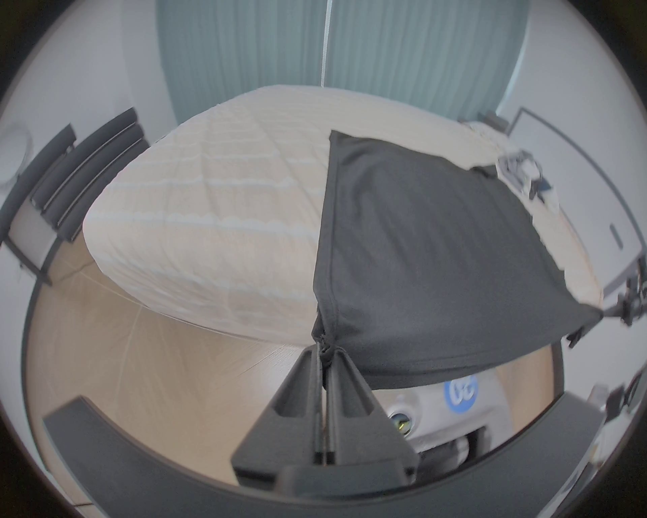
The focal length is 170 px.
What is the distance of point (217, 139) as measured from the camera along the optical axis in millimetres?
304

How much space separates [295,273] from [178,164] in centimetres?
31.8

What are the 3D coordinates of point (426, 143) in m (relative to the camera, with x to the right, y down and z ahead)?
(0.302, -0.335, 0.405)

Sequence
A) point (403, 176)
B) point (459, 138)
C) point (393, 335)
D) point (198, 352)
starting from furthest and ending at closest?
point (459, 138), point (198, 352), point (403, 176), point (393, 335)

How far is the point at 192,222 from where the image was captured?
18.2 centimetres

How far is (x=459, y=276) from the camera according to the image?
17.2 centimetres

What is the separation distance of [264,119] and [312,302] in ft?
1.608

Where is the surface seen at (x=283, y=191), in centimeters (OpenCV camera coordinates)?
(-5.2, -8.9, 22.0)

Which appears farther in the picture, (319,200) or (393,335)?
(319,200)

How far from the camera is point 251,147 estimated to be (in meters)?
0.284

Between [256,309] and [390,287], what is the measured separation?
16.4 cm

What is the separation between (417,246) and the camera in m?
0.187

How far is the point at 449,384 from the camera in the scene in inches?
9.84

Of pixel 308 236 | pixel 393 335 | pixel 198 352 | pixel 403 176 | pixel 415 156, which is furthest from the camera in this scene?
pixel 198 352

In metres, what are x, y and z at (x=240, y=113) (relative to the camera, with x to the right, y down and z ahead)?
(-0.256, -0.455, 0.418)

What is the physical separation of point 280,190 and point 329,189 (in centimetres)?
6.6

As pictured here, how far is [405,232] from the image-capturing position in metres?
0.196

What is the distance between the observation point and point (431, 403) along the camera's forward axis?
0.232 meters

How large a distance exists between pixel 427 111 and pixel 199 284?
1.529 meters

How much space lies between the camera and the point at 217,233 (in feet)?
0.586

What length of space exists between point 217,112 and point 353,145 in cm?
53.0

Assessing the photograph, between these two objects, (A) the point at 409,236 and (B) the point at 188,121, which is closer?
(A) the point at 409,236
